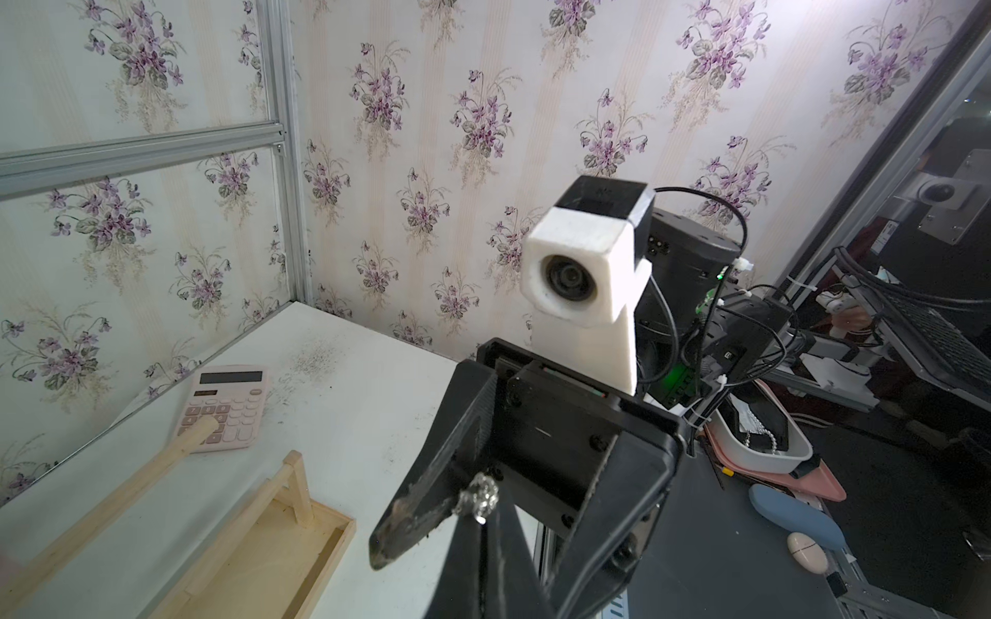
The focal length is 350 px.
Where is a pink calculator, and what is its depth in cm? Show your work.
Location: (228, 392)
Endpoints: (212, 450), (231, 365)
Size in pixels = sqrt((231 - 212)^2 + (450 - 365)^2) = 87 px
Actual size ≈ 14.6 cm
Distance = focal length * actual size / size in pixels = 350 * 14.6 / 87 = 58.7 cm
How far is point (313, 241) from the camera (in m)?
0.874
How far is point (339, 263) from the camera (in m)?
0.885
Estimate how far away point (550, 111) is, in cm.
61.7
